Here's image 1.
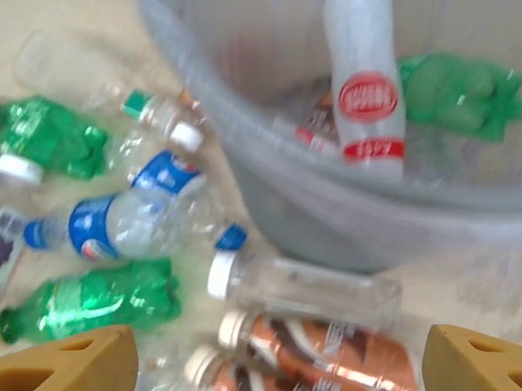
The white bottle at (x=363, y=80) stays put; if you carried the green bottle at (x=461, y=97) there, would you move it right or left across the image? left
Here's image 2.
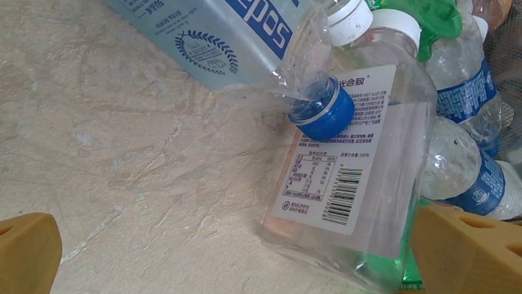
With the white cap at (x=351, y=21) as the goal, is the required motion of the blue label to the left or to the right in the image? left
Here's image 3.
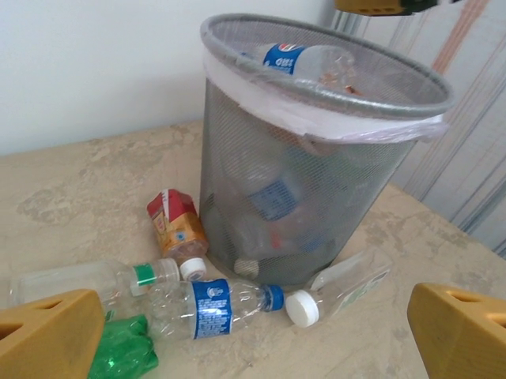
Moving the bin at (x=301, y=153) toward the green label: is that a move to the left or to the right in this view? left
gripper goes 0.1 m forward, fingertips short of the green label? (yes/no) yes
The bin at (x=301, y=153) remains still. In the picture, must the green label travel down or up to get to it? up
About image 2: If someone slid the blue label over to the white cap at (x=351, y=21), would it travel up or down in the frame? up
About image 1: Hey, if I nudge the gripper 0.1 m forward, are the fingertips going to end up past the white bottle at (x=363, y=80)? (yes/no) no
